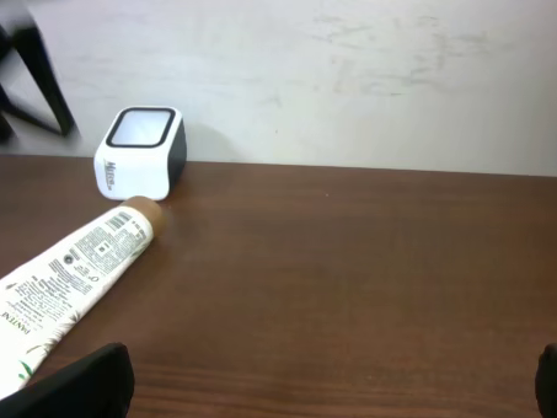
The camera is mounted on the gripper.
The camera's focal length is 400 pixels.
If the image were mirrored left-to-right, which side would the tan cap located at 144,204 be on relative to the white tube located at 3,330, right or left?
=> Left
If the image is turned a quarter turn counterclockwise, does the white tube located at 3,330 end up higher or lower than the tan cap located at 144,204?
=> Lower
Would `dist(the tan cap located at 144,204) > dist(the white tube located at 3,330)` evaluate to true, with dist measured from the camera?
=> Yes
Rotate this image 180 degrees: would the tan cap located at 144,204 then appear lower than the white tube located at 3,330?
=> Yes
